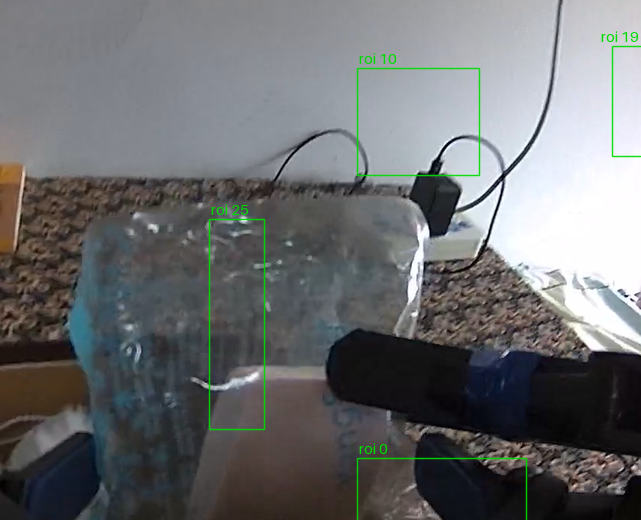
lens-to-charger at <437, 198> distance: 596 mm.
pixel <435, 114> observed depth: 802 mm.
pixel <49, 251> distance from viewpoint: 484 mm.
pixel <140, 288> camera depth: 129 mm.
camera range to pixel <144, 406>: 124 mm.
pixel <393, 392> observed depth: 131 mm.
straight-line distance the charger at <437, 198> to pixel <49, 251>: 397 mm.
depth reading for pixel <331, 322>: 140 mm.
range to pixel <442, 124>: 815 mm.
